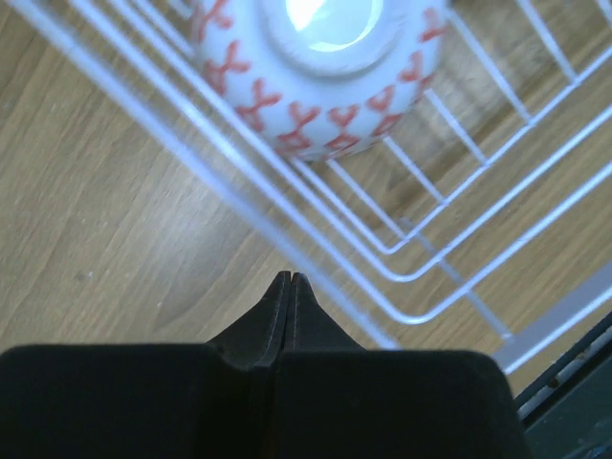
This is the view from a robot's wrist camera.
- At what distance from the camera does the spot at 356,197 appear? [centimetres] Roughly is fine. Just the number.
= 23
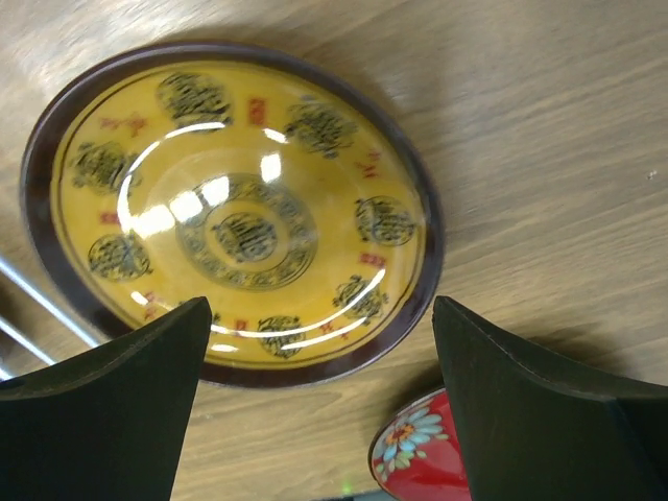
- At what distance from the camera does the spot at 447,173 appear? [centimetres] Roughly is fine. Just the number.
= 15
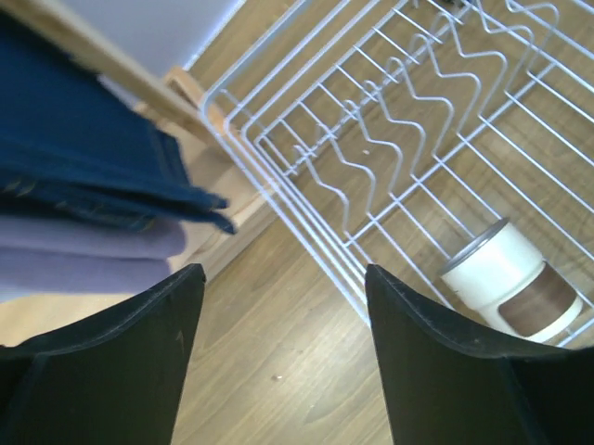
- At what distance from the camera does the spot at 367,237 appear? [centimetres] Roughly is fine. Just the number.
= 41
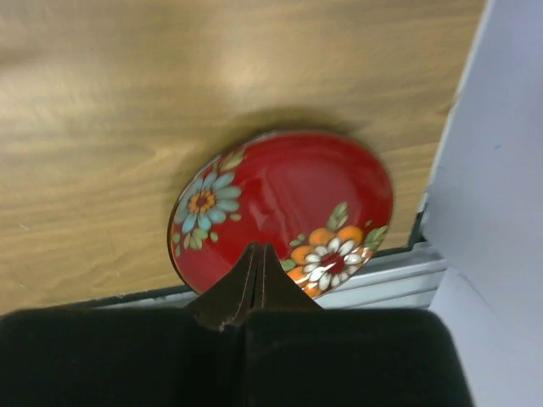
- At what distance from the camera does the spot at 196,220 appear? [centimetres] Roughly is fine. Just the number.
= 22
